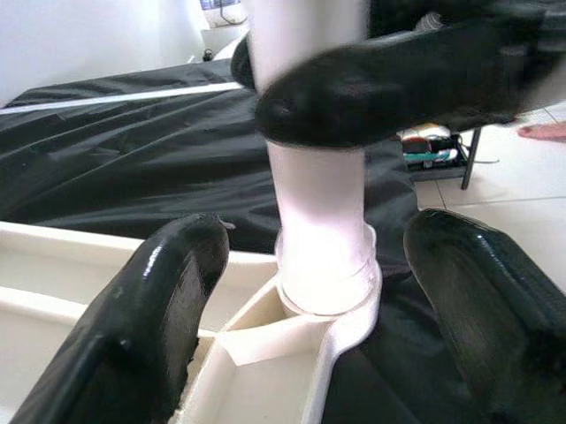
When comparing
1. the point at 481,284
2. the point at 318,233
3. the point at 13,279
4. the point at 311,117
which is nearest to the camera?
the point at 481,284

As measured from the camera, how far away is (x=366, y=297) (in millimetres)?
182

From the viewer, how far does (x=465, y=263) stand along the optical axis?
0.070 meters

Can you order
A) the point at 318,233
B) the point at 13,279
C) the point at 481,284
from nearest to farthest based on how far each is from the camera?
the point at 481,284
the point at 318,233
the point at 13,279

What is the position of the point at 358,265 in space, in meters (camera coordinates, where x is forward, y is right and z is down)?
(0.170, 0.033, 0.025)

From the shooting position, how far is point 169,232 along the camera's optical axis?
80 millimetres

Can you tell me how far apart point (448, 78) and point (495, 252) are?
4.1cm

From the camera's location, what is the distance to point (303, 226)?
149 mm

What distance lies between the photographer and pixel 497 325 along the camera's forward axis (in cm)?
6.3

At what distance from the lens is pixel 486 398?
68 mm

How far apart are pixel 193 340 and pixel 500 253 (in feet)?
0.215

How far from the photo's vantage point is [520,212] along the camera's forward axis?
0.907 metres

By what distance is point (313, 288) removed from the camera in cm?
17.4

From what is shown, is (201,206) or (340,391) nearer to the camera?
(340,391)

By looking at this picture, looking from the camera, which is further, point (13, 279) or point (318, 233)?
point (13, 279)

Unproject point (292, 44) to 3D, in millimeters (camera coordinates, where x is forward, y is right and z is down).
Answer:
(94, 1, -44)

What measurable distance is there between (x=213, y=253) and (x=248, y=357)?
13.4cm

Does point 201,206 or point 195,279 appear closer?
point 195,279

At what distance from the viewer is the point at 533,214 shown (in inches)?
35.27

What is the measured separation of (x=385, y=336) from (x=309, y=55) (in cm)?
16.0

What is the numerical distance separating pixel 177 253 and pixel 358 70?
5.5 cm

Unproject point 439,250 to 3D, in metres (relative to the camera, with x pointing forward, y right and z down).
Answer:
(0.081, 0.034, 0.009)

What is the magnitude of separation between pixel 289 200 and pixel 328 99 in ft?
0.195
